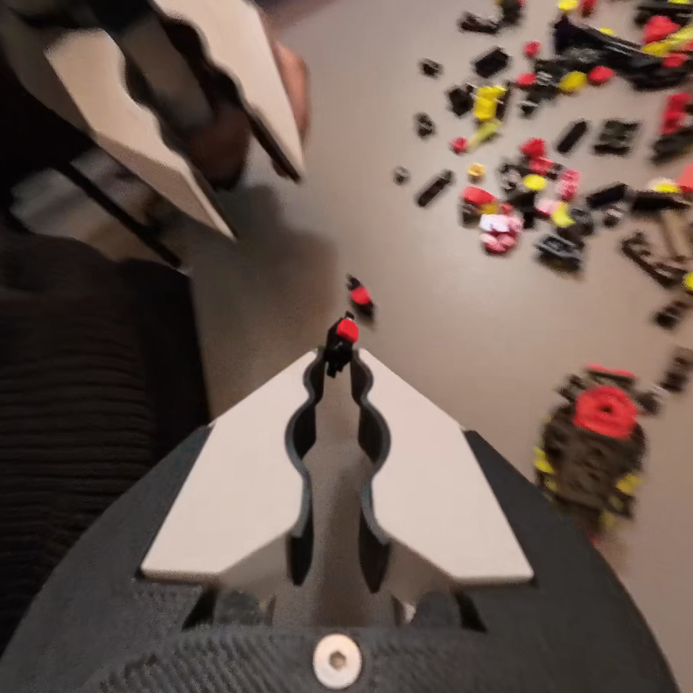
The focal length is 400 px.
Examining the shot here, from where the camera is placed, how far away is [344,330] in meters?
0.145

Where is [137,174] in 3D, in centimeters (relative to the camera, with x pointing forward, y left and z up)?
(15.0, 7.6, 6.1)

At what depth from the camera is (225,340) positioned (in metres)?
0.230

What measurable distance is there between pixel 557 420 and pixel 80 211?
86.66 inches

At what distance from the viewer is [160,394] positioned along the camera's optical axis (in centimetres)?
19.9

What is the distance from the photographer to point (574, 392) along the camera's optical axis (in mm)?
140

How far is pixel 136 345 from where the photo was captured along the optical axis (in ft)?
0.606

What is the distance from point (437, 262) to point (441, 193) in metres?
0.044

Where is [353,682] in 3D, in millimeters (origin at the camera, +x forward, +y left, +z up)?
(45, -1, -42)

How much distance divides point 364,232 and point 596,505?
0.565ft

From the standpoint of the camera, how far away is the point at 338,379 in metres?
0.195

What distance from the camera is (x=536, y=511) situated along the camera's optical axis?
0.072m

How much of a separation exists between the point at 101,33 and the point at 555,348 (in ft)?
0.700

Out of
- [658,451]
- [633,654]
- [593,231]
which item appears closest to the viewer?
[633,654]

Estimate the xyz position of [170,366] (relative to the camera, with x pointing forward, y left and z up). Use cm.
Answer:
(21.9, 9.8, -1.2)

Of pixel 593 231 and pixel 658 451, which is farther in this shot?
pixel 593 231

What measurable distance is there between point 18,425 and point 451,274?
195 millimetres

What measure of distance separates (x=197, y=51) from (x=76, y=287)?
0.113m

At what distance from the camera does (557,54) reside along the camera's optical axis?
0.792 ft

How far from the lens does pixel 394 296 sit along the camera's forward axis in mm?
206

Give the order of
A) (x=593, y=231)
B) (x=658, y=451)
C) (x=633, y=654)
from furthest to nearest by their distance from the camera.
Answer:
1. (x=593, y=231)
2. (x=658, y=451)
3. (x=633, y=654)

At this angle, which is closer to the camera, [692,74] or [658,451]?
[658,451]
